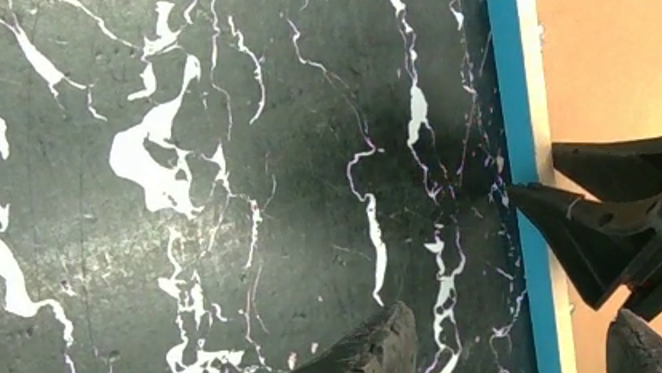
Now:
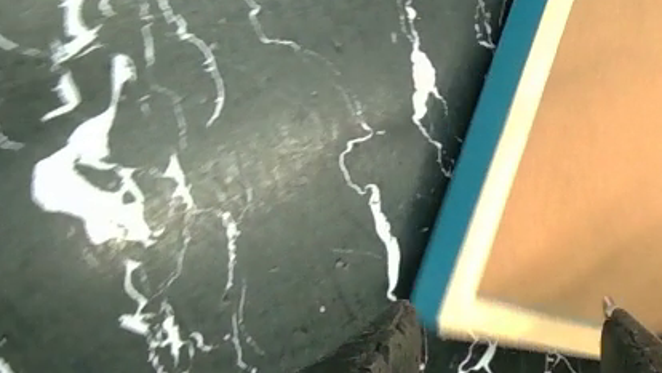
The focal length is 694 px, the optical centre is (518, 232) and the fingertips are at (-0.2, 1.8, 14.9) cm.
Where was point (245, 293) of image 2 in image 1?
[260, 274]
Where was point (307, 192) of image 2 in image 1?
[318, 192]
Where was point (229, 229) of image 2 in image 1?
[254, 215]
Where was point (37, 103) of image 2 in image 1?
[124, 85]
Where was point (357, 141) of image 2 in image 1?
[362, 155]
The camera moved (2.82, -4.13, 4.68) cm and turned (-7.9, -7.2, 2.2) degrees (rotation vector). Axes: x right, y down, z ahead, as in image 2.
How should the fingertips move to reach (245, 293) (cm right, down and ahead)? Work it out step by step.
Same point in image 1: (260, 274)
Lens distortion: small
With the camera's turn undone = (260, 274) rotated by (7.9, 7.2, -2.2) degrees = (355, 186)
Parallax in x = 355 - 245 = 110 px
Pixels from centre = 355 - 518 = -163 px
Depth = (focal length * move right - pixels from centre * move ahead) / parallax = (694 * 2.82 - (-163) * 4.68) / 110 = (1957.08 - (-762.84)) / 110 = 2719.92 / 110 = 24.7 cm
Right of the camera = (x - centre x) * depth / focal length = (245 - 518) * 24.7 / 694 = -9.7 cm
Down from the camera = (y - centre y) * depth / focal length = (293 - 232) * 24.7 / 694 = 2.2 cm
Offset = (right, down, depth) - fingertips = (-9.7, 2.2, 24.7) - (-0.2, 1.8, 14.9) = (-9.5, 0.4, 9.8) cm
Would the fingertips close on that exact spot? no
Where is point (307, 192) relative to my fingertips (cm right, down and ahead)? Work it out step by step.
Same point in image 1: (318, 192)
Lens distortion: small
With the camera's turn undone = (318, 192) rotated by (7.9, 7.2, -2.2) degrees = (404, 103)
Parallax in x = 404 - 307 = 97 px
Pixels from centre = 404 - 518 = -114 px
Depth = (focal length * move right - pixels from centre * move ahead) / parallax = (694 * 2.82 - (-114) * 4.68) / 97 = (1957.08 - (-533.52)) / 97 = 2490.6 / 97 = 25.7 cm
Right of the camera = (x - centre x) * depth / focal length = (307 - 518) * 25.7 / 694 = -7.8 cm
Down from the camera = (y - centre y) * depth / focal length = (192 - 232) * 25.7 / 694 = -1.5 cm
Offset = (right, down, depth) - fingertips = (-7.8, -1.5, 25.7) - (-0.2, 1.8, 14.9) = (-7.6, -3.3, 10.8) cm
Would the fingertips close on that exact spot? no
